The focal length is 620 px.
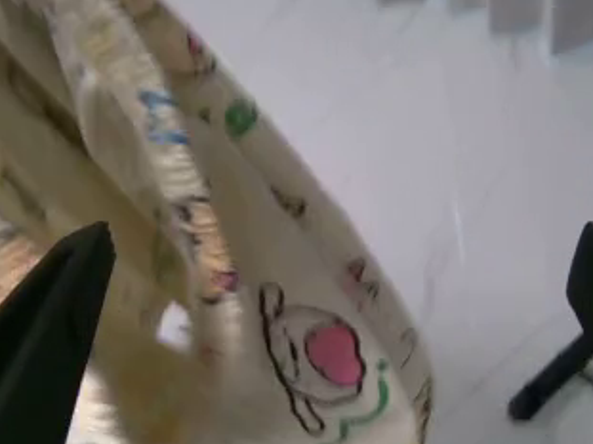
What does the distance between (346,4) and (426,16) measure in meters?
0.270

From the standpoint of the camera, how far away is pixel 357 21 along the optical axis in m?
1.816

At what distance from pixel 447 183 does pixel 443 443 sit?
57.9cm

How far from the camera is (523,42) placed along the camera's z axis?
1552 millimetres

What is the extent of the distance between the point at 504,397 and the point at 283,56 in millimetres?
1186

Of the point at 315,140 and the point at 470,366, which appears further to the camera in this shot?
the point at 315,140

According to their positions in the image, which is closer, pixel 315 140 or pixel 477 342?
pixel 477 342

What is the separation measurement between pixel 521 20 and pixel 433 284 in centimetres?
75.8

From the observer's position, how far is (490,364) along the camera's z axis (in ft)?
3.554

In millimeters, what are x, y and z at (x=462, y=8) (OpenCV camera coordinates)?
(443, -571, 1676)

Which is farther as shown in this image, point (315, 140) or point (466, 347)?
point (315, 140)

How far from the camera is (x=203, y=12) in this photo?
211.8 centimetres

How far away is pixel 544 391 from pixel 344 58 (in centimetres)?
107.6

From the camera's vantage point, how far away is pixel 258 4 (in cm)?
203.4

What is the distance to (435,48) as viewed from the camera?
164.2 cm

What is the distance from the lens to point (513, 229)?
4.073ft

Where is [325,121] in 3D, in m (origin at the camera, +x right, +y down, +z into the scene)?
(0.072, -0.259, 1.603)

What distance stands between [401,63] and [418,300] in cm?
72.2

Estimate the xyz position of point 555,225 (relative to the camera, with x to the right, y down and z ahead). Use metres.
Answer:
(0.515, 0.008, 1.219)

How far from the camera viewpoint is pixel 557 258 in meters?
1.173

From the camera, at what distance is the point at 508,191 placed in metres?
1.305
